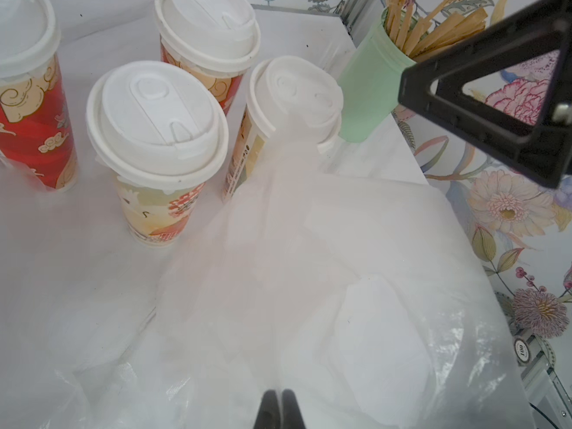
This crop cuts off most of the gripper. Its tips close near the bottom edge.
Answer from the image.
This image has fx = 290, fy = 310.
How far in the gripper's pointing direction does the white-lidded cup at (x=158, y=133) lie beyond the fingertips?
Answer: 12.9 cm
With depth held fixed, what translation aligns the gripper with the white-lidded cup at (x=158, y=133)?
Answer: left: 7.5 cm, up: 6.3 cm
